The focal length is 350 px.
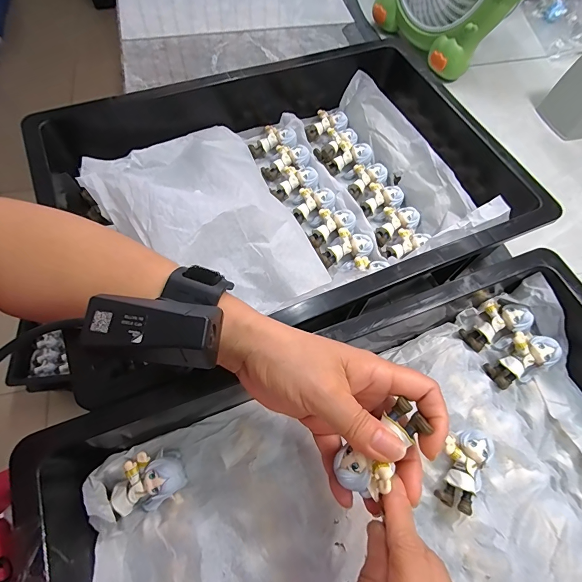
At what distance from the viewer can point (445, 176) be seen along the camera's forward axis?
1.267ft

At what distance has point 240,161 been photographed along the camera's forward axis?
40.1 centimetres

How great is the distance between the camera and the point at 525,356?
0.31 metres

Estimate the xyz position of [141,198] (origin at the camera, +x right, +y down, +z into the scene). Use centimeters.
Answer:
(-12.7, -7.9, 30.4)

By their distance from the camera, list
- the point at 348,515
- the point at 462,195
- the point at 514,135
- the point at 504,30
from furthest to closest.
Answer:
the point at 504,30
the point at 514,135
the point at 462,195
the point at 348,515

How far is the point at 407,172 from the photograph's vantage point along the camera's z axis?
425 mm

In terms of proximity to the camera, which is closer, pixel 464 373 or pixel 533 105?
pixel 464 373

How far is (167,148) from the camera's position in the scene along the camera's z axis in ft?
1.40

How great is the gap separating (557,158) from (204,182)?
50.4cm

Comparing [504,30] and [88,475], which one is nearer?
[88,475]

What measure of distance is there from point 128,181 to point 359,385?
264mm

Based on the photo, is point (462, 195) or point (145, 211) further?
point (462, 195)

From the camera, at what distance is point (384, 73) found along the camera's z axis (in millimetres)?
481

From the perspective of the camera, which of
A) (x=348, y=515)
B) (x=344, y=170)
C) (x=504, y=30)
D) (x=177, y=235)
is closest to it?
(x=348, y=515)

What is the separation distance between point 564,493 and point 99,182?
48.1 cm

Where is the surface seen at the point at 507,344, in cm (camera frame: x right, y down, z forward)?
(20.4, 5.0, 33.0)

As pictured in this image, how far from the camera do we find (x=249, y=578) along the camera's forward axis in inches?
9.57

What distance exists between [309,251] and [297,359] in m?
0.17

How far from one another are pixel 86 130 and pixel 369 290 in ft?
1.23

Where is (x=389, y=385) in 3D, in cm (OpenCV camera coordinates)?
(5.8, 5.5, 20.5)

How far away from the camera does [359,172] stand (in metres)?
0.44

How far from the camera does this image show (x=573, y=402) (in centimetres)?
31.0

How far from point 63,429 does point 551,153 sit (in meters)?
0.67
